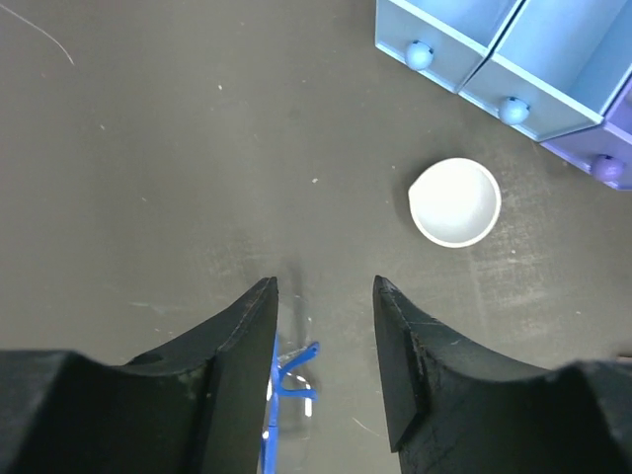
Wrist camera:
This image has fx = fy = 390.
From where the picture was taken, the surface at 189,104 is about 12.3 inches away.
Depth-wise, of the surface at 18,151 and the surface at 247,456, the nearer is the surface at 247,456.
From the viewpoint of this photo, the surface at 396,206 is 12.2 inches away.
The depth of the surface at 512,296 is 12.2 inches.
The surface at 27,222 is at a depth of 13.1 inches.
